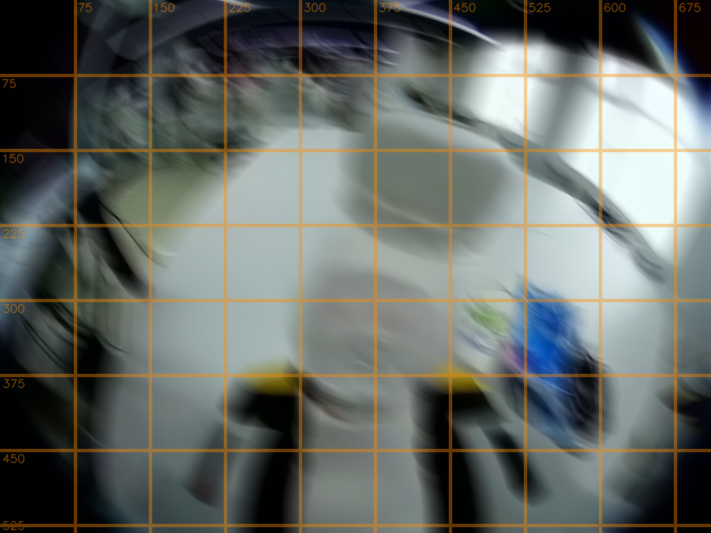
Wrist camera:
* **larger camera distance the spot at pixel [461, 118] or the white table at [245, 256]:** The spot at pixel [461, 118].
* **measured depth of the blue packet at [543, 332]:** 19 centimetres.
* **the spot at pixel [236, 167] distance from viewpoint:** 41 centimetres.
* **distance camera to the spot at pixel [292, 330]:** 19 centimetres.
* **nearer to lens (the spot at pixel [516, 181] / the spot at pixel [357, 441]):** The spot at pixel [357, 441].
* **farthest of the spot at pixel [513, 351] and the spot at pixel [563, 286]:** The spot at pixel [563, 286].
